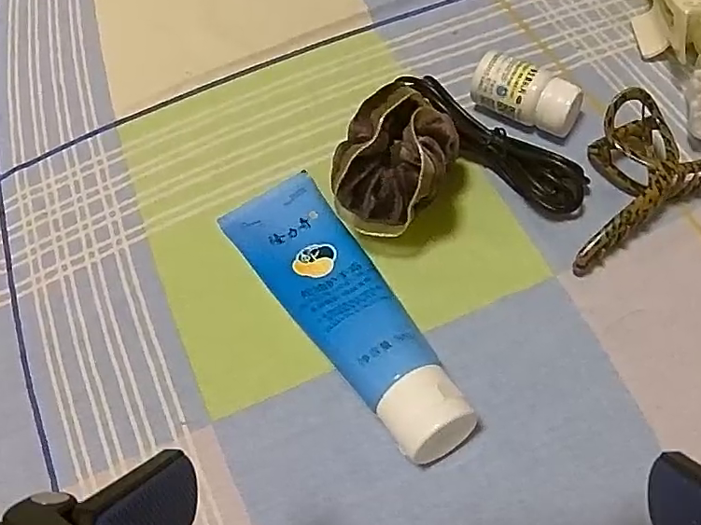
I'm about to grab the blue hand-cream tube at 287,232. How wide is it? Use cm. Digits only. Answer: 3
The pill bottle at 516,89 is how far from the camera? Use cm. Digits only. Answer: 29
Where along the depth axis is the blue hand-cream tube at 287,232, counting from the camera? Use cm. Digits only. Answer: 28
